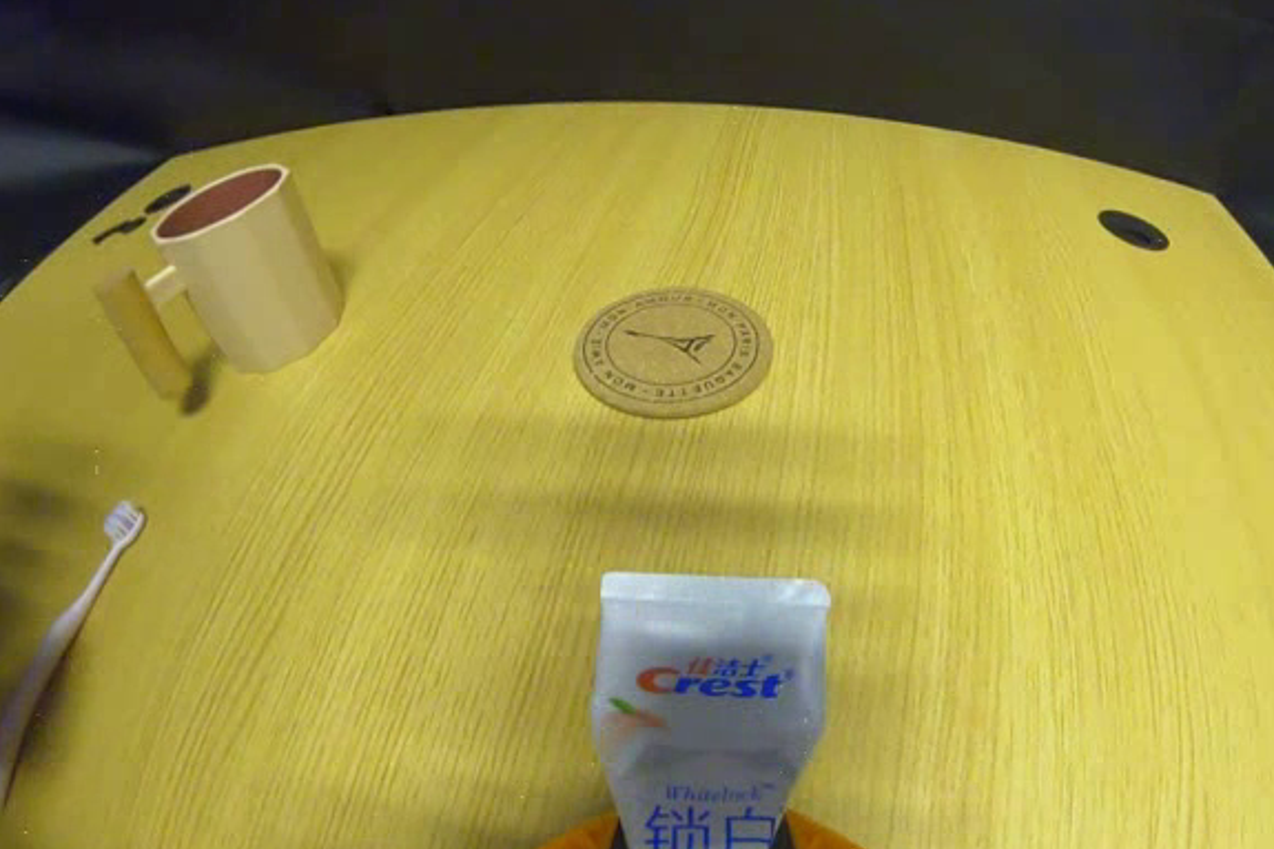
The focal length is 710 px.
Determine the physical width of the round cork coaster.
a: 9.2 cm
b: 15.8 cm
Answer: a
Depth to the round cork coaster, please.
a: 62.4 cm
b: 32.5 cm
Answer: b
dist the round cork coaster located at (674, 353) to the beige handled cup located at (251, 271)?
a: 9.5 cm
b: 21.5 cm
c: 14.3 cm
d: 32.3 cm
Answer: b
